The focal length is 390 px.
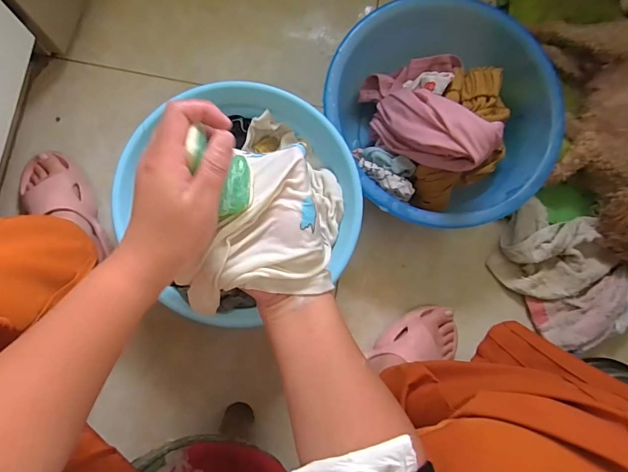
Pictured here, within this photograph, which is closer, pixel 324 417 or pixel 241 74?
pixel 324 417

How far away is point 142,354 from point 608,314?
0.787 metres

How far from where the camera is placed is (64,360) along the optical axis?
0.228 meters

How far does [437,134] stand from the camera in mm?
551

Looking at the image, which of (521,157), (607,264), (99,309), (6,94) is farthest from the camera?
(607,264)

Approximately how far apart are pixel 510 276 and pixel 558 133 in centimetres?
25.3

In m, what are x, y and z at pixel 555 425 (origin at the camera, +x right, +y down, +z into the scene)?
(0.179, 0.142, 0.309)

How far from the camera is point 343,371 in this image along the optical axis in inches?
11.65

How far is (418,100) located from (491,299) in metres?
0.379

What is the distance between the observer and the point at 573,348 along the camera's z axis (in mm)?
723

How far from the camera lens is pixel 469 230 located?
2.364 feet

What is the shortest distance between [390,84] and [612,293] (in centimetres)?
53.0

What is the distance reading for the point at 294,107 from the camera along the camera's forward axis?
0.577 meters

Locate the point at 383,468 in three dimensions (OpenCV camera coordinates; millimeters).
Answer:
(46, 156, 268)

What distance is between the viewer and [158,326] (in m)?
0.615

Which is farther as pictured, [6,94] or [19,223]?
[6,94]

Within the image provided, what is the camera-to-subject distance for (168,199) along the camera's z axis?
0.242 meters

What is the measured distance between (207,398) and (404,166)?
49.0cm

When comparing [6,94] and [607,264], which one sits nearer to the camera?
[6,94]

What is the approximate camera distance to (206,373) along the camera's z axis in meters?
0.636

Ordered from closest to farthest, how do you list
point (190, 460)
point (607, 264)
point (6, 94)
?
point (190, 460), point (6, 94), point (607, 264)

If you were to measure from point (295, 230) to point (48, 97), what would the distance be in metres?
0.616

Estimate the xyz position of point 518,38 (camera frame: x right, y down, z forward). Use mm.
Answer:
(329, -320, 652)
